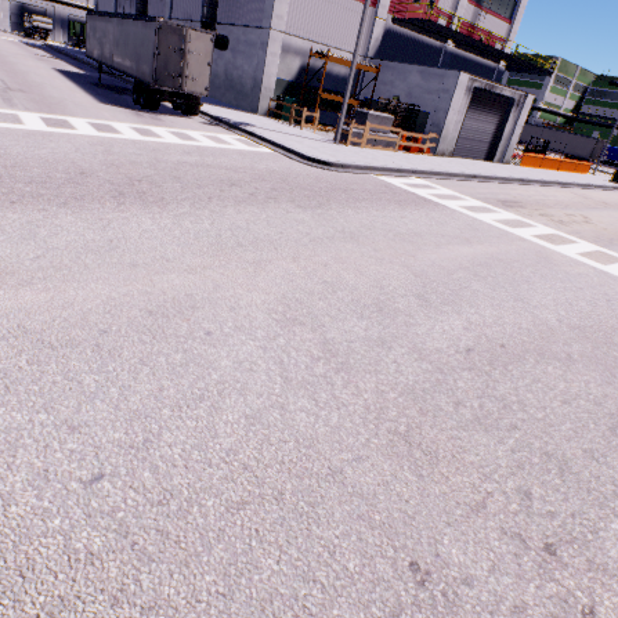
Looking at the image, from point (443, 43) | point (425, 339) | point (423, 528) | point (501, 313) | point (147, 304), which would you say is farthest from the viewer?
point (443, 43)

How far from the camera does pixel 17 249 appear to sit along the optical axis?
6.08 m

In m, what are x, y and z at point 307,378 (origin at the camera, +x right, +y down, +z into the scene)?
(-0.01, 0.73, 4.89)

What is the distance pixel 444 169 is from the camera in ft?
71.0

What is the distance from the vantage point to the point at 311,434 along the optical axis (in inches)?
164

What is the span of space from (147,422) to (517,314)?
6.32m

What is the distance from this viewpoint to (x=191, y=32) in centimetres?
1898

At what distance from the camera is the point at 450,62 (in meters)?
34.4

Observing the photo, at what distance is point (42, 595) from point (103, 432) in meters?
1.23

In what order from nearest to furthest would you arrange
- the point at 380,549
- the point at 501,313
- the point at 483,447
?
1. the point at 380,549
2. the point at 483,447
3. the point at 501,313

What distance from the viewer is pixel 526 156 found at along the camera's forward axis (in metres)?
32.7

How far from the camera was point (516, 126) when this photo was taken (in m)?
29.9

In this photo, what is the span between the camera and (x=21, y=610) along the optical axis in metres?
2.59

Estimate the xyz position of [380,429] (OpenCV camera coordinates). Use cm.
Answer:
(70, 115, 442)

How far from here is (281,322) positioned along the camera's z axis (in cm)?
580

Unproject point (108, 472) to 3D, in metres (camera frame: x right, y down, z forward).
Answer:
(-1.48, 1.19, 3.42)

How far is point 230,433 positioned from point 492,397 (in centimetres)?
313

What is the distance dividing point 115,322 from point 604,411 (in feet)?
19.5

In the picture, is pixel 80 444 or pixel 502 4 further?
pixel 502 4

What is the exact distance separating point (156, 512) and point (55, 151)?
35.3 ft

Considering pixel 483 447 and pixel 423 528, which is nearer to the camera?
pixel 423 528

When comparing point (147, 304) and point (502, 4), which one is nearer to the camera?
point (147, 304)

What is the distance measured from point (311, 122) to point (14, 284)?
26706 mm
